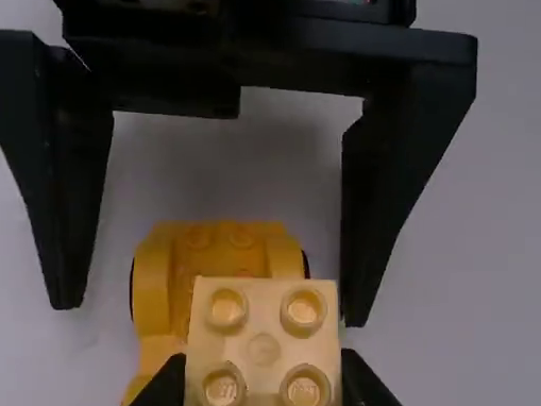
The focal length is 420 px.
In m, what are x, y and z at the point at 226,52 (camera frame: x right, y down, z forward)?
(-0.012, -0.041, 0.115)

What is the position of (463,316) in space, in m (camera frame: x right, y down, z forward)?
(0.078, 0.046, 0.167)

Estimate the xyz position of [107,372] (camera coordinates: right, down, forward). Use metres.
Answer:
(-0.058, 0.060, 0.142)

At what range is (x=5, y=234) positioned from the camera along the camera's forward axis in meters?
0.165

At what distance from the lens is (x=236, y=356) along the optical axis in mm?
82

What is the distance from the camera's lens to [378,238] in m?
0.123

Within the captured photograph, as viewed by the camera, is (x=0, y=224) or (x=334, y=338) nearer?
(x=334, y=338)

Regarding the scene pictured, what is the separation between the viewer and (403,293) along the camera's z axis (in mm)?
169

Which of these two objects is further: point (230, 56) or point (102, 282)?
point (102, 282)

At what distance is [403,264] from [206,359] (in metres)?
0.118

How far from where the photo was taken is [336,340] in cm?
8.4

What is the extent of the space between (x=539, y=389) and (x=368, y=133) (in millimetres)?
118

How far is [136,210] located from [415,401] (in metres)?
0.133

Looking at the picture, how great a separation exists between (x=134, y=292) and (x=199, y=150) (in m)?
0.089

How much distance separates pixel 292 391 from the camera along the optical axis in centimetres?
7.8

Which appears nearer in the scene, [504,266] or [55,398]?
[55,398]

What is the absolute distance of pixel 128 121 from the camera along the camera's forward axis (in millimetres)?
201

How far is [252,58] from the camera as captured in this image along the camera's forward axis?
11.5cm

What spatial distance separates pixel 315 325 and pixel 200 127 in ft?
0.468

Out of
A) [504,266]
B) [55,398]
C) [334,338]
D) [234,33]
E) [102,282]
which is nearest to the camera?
[334,338]

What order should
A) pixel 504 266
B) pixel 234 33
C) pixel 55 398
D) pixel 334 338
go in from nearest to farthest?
pixel 334 338
pixel 234 33
pixel 55 398
pixel 504 266

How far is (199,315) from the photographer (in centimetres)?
8.6

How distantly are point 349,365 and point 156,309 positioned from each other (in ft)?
0.218
